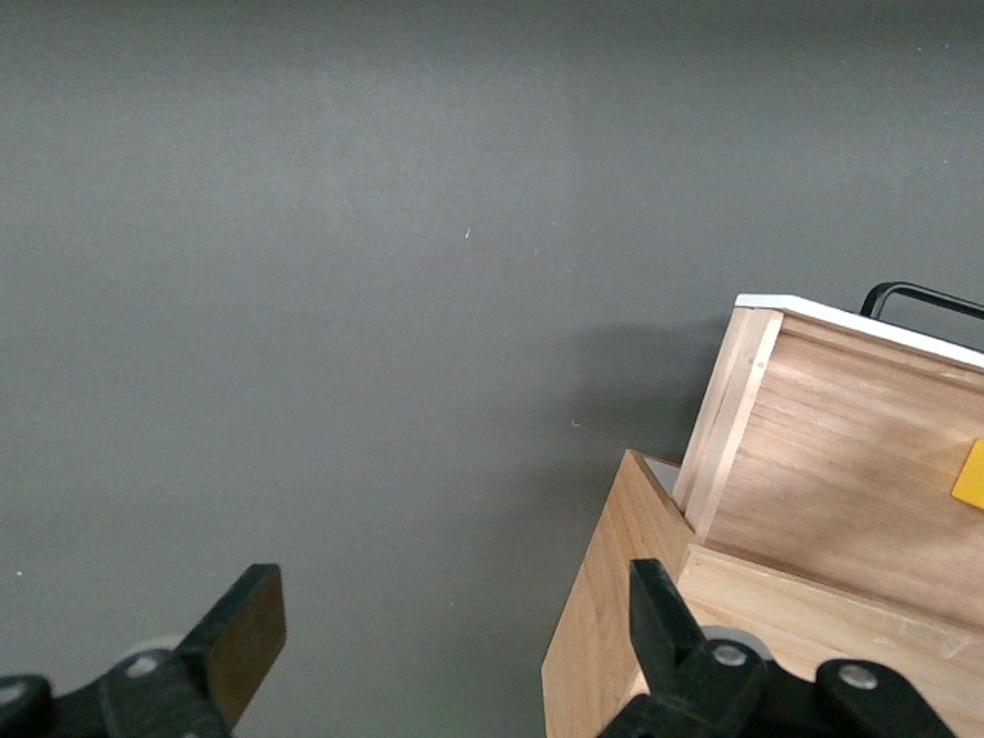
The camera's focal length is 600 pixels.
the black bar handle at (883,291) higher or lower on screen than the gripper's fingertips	higher
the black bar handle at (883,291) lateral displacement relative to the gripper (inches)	right 11
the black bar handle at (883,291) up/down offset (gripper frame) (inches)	up 4
